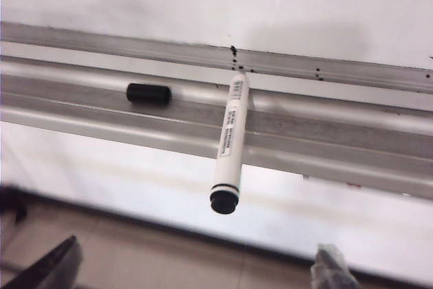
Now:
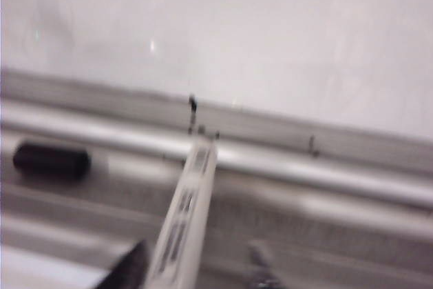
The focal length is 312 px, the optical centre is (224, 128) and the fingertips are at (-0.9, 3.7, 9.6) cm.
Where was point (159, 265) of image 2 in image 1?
[221, 150]
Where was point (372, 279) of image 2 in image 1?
[350, 155]
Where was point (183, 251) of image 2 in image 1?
[232, 141]
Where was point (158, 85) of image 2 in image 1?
[209, 39]
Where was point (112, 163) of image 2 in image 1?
[185, 93]
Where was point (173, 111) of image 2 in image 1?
[221, 56]
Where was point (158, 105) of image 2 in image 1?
[210, 53]
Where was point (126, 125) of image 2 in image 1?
[191, 68]
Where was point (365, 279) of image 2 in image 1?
[345, 155]
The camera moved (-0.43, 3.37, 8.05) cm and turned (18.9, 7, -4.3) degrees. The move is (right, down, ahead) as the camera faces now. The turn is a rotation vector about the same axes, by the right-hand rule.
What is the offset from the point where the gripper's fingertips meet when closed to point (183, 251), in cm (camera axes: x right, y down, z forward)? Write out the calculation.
Same point in image 1: (232, 141)
Lens distortion: small, but the parallax is too slight for a reliable depth
Depth by eye ≈ 9.5 cm
Right of the camera = (x - centre x) × depth / focal length = (183 - 224) × 9.5 / 312 = -1.2 cm
Down from the camera = (y - centre y) × depth / focal length = (251 - 128) × 9.5 / 312 = 3.7 cm
Offset = (right, down, depth) - fingertips = (-1.2, 3.7, 9.5) - (-0.9, 3.7, 9.6) = (-0.3, 0.0, -0.1) cm
Between the fingers? yes
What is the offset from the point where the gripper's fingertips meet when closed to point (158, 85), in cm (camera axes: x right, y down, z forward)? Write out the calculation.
Same point in image 1: (209, 39)
Lens distortion: small
Without the rotation = (209, 39) rotated by (-18.9, -7, 4.3) degrees = (174, 142)
Parallax in y = 142 - 85 = 57 px
Pixels from centre = 142 - 128 = 14 px
Depth = (focal length × move down - pixels from centre × move ahead) / parallax = (312 × 3.37 - 14 × 8.05) / 57 = (1051.44 - 112.7) / 57 = 938.74 / 57 = 16.5 cm
Right of the camera = (x - centre x) × depth / focal length = (158 - 224) × 16.5 / 312 = -3.5 cm
Down from the camera = (y - centre y) × depth / focal length = (85 - 128) × 16.5 / 312 = -2.3 cm
Offset = (right, down, depth) - fingertips = (-3.5, -2.3, 16.5) - (-0.9, 3.7, 9.6) = (-2.6, -6.0, 6.9) cm
Between the fingers? no
